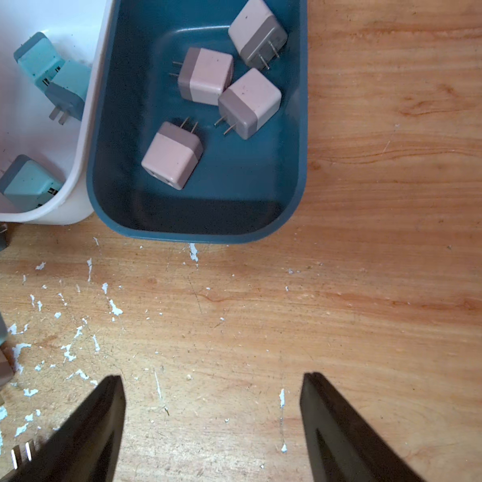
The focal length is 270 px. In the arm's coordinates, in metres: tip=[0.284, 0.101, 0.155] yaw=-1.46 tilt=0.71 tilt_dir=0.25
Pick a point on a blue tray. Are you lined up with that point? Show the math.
Blue tray: at (240, 195)
Spot straight below the gripper: (233, 340)
Gap right in the image ≈ 0.009 m
Gap up in the image ≈ 0.123 m
Image right, in the arm's axes = (cos(yaw), sin(yaw)) = (cos(-1.46), sin(-1.46)) = (0.111, -0.994)
Image up, in the arm's axes = (-sin(yaw), cos(yaw)) = (0.994, 0.111)
Move = gap right · image right + gap up · image up = 0.009 · (0.111, -0.994) + 0.123 · (0.994, 0.111) = (0.123, 0.005) m
Target = tip + move = (0.284, 0.101) + (0.123, 0.005) = (0.407, 0.106) m
Distance to move = √(0.123² + 0.005²) = 0.123 m
Lined up (within 0.02 m)? 0.123 ≥ 0.02, so no
